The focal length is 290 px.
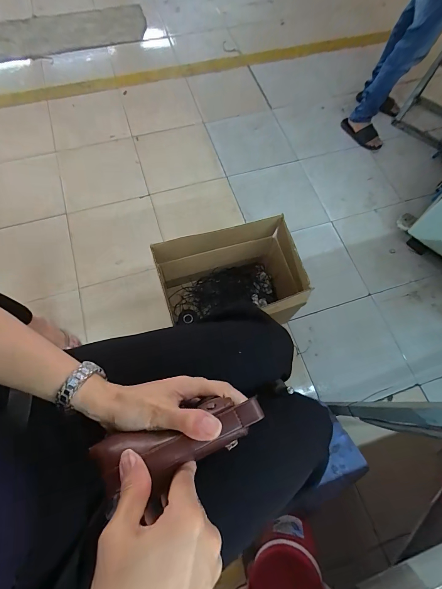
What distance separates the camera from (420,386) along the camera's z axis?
1150 mm

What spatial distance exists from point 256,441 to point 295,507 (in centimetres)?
61.3

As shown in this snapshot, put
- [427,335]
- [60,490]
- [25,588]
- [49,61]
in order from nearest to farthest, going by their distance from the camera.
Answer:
[25,588] < [60,490] < [427,335] < [49,61]

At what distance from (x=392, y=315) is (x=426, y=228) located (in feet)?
1.283

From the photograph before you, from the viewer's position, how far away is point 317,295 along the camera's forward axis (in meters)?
1.268

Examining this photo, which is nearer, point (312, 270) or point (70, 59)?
point (312, 270)

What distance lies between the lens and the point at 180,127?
161.7 centimetres

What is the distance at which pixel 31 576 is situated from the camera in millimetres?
276

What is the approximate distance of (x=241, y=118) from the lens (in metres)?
1.546

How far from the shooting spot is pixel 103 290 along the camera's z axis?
1269mm

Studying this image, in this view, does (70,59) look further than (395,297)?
Yes

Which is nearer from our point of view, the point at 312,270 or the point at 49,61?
the point at 312,270

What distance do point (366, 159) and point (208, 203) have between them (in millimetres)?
863

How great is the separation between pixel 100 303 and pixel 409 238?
143.7 centimetres

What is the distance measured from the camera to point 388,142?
1.574 meters

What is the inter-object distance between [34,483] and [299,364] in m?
0.974

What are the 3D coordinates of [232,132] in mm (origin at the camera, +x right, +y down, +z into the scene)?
(60, -855, 1540)

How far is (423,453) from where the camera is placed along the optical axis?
105.0cm

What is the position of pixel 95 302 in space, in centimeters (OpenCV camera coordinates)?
(-53.6, 3.4, 124.8)

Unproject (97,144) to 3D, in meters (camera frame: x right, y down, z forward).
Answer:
(-0.673, -0.816, 1.590)

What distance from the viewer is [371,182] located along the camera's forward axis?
1478mm

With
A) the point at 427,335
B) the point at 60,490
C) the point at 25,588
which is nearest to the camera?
the point at 25,588

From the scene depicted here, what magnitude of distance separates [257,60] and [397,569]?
7.882 feet
